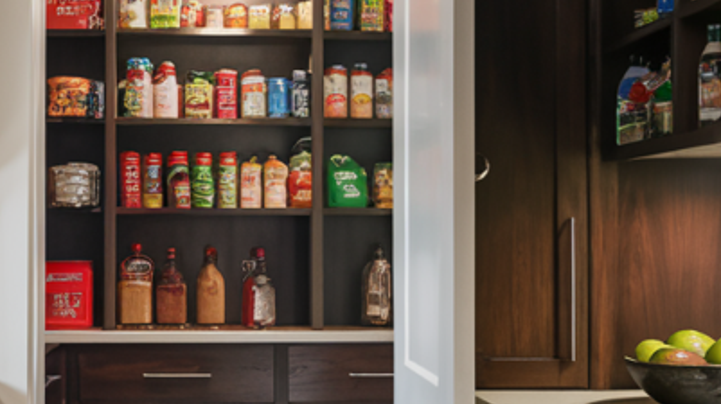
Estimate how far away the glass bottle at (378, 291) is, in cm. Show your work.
Edges: (376, 245), (375, 326)
Physical span ~ 28.2 cm
Span in pixels = sqrt((376 - 375)**2 + (326 - 245)**2) = 81 px
Focal length ~ 1180 px
Depth = focal length * physical span / span in pixels = 1180 * 28.2 / 81 = 410.8 cm
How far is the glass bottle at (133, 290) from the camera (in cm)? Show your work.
Edges: (136, 242), (134, 327)
Physical span ~ 28.9 cm
Span in pixels = sqrt((136 - 134)**2 + (327 - 242)**2) = 85 px
Depth = focal length * physical span / span in pixels = 1180 * 28.9 / 85 = 401.2 cm
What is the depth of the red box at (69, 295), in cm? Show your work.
Edges: (69, 260), (69, 329)
Physical span ~ 22.9 cm
Span in pixels = 329 - 260 = 69 px
Depth = focal length * physical span / span in pixels = 1180 * 22.9 / 69 = 391.6 cm
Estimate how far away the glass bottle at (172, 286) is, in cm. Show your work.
Edges: (170, 247), (170, 326)
Physical span ~ 27.3 cm
Span in pixels = 326 - 247 = 79 px
Depth = focal length * physical span / span in pixels = 1180 * 27.3 / 79 = 407.8 cm
